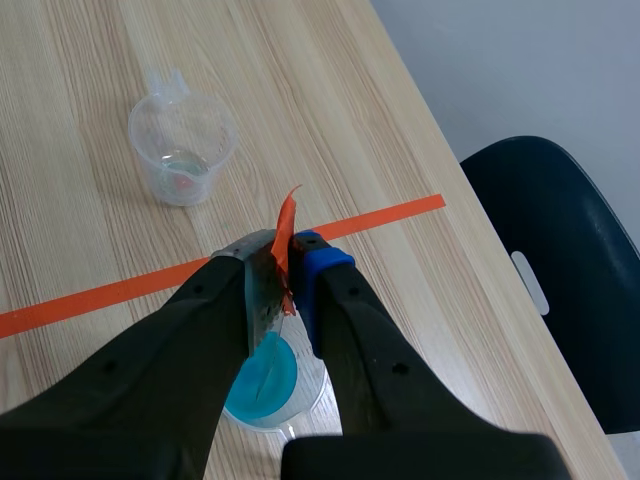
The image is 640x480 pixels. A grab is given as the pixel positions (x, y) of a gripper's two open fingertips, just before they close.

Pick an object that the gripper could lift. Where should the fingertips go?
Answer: [[213, 145], [243, 149]]

